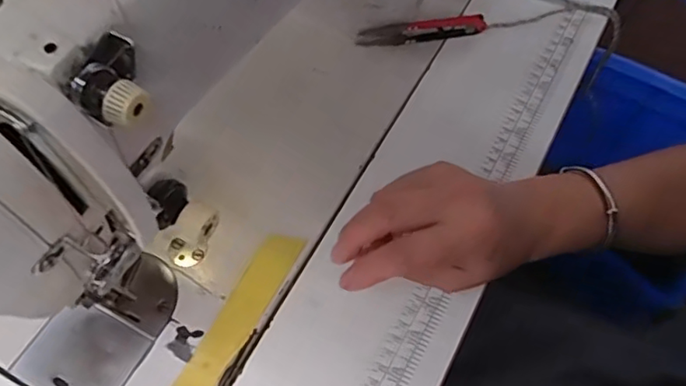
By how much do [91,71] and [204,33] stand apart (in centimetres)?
6.5

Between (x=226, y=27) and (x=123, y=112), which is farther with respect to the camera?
(x=226, y=27)

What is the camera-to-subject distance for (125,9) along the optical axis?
0.22 meters

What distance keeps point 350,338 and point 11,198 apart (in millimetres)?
225

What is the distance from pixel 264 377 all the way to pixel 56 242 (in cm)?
17.1

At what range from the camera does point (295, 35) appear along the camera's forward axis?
46.4cm

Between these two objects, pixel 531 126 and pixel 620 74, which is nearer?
pixel 531 126

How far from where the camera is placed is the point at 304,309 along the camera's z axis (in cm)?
38.9

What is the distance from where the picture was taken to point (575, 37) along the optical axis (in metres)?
0.49

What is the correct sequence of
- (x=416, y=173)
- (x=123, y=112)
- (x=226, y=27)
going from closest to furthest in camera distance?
(x=123, y=112) < (x=226, y=27) < (x=416, y=173)

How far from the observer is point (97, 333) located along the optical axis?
381 mm

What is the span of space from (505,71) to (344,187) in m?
0.16

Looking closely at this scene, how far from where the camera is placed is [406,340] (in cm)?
37.8

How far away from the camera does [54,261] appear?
24.1 centimetres

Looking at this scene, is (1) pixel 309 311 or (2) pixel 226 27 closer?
(2) pixel 226 27

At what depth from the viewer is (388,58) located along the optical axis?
47.9 cm

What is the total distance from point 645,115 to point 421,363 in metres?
0.35

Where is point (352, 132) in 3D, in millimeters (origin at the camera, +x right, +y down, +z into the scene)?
(7, -46, 459)

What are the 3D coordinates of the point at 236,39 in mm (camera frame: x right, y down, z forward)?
(-48, -69, 272)

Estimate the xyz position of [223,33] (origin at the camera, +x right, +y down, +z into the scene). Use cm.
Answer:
(-5.2, -7.0, 26.7)

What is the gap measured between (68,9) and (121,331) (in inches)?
9.02

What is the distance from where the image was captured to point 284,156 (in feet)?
1.44

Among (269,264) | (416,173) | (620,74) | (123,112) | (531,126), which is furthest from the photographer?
(620,74)
